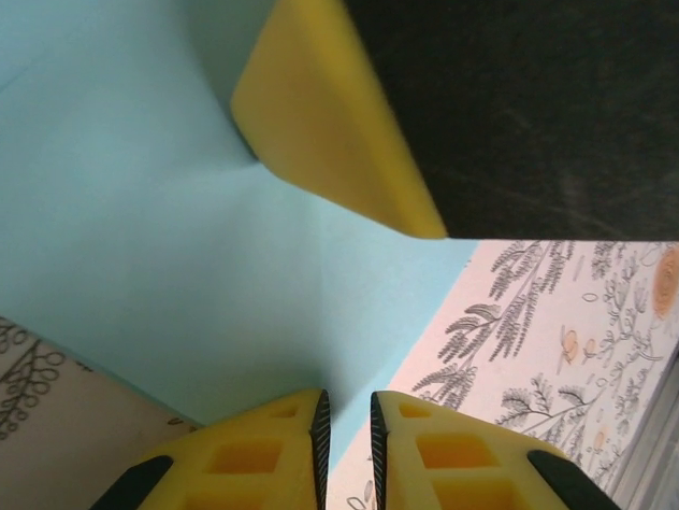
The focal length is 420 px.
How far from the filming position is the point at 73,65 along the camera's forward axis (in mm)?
62

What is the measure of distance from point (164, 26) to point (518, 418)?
157mm

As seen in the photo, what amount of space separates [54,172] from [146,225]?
15 mm

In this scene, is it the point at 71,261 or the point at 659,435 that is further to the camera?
the point at 659,435

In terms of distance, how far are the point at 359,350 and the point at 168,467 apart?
5.1cm

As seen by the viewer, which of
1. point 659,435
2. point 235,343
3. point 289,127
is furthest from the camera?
point 659,435

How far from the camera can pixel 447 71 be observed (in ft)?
0.14

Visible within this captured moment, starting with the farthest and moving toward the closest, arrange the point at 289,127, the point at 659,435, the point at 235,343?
the point at 659,435 → the point at 235,343 → the point at 289,127

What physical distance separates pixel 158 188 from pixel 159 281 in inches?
0.62

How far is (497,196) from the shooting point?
0.05 m

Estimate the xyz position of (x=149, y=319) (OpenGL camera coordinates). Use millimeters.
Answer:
(-33, -11, -72)

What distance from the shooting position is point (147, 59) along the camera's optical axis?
2.64 inches

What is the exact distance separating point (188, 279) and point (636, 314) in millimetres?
220

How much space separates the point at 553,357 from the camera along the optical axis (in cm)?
16.0

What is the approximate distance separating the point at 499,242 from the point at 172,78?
0.332ft

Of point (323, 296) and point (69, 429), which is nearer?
point (69, 429)

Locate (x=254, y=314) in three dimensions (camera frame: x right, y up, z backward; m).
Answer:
(-0.017, -0.012, -0.084)

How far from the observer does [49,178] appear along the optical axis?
0.202 feet

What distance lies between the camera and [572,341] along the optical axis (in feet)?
0.55

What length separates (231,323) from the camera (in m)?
0.08

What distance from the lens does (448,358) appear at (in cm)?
12.2

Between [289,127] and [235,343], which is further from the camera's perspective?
[235,343]

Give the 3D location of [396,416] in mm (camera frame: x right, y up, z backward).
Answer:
(10, -29, -75)
